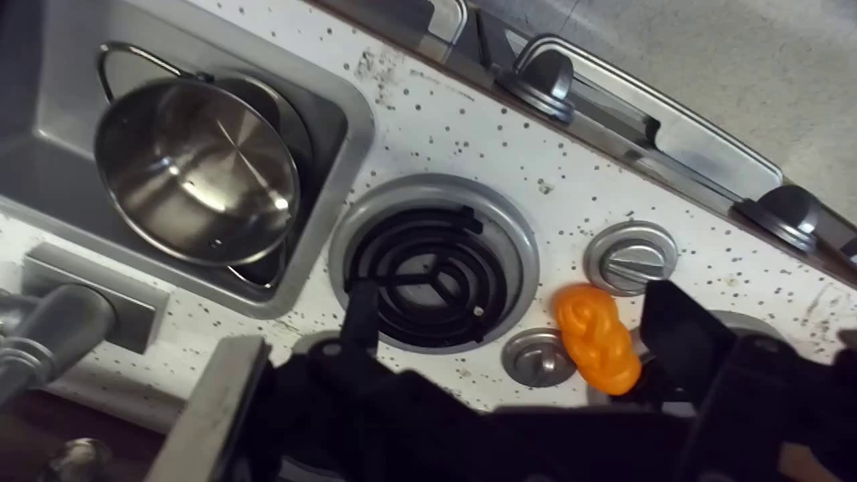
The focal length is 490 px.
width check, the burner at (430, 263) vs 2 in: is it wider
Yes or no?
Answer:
Yes
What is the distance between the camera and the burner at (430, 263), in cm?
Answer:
Around 31.6 cm
